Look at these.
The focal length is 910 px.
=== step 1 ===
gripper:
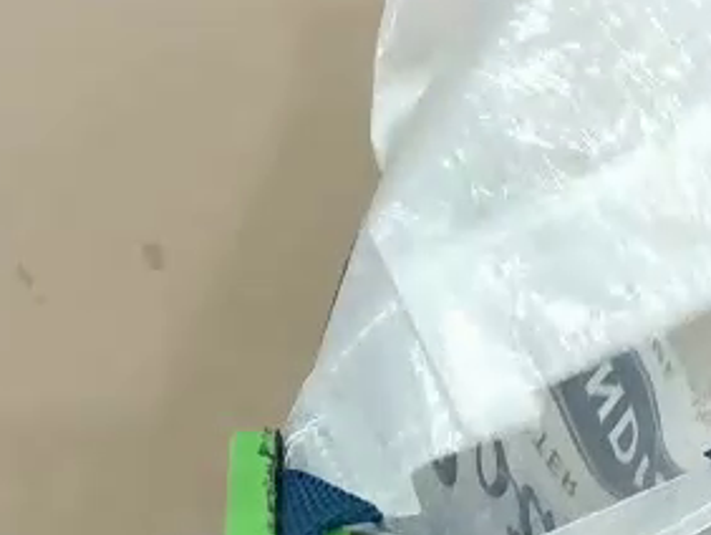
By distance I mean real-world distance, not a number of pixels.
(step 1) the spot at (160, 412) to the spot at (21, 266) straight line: 3.6 inches
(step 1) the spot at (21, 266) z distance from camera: 15.4 inches
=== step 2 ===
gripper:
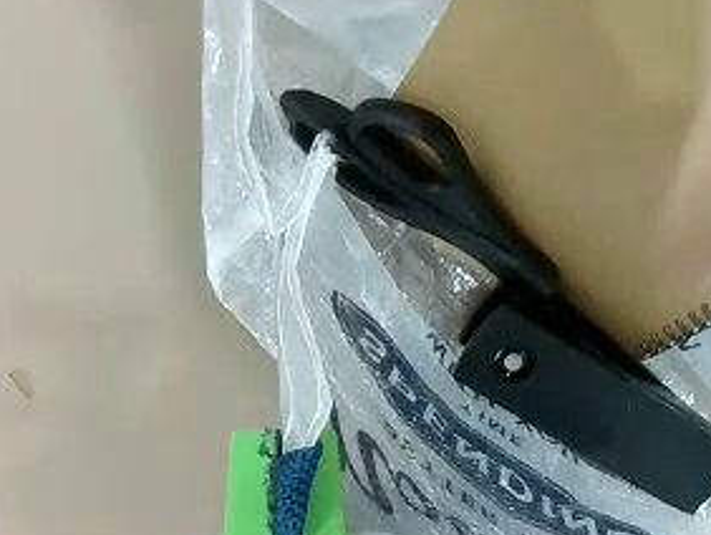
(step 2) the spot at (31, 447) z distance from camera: 14.0 inches
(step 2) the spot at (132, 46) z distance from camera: 14.4 inches
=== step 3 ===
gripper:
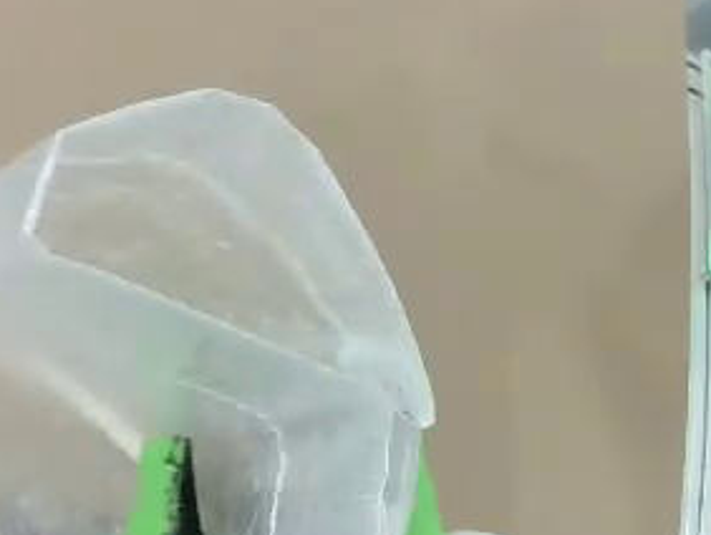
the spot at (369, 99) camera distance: 17.9 inches
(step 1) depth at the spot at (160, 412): 15.2 inches
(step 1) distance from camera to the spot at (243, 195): 16.0 inches
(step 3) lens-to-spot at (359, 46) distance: 18.2 inches
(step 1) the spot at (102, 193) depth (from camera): 15.8 inches
